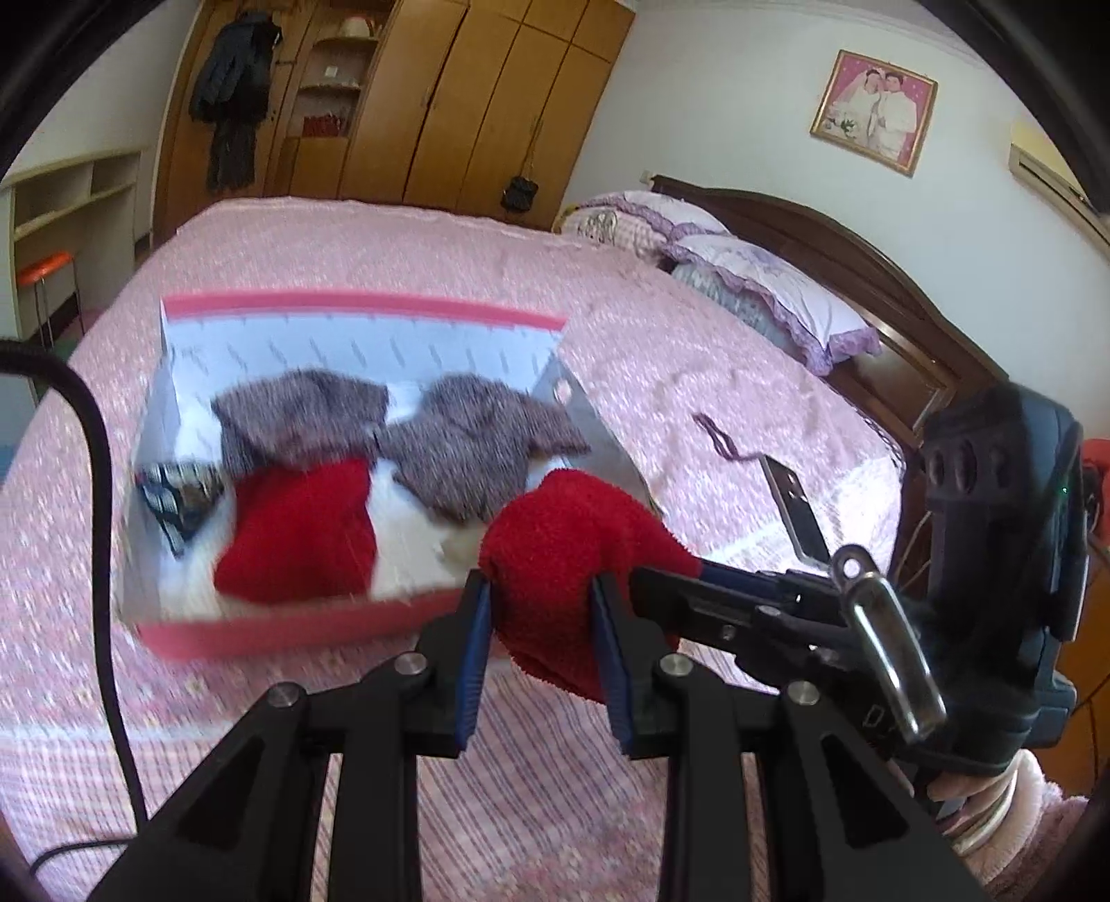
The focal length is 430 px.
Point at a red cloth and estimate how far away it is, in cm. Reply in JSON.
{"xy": [572, 531], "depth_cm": 12.9}
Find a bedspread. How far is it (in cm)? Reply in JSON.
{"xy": [510, 815], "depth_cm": 15.4}
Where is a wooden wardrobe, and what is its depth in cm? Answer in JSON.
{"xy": [437, 139], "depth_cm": 210.8}
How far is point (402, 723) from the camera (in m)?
0.063
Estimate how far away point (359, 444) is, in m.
0.220
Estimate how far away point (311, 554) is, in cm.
16.5
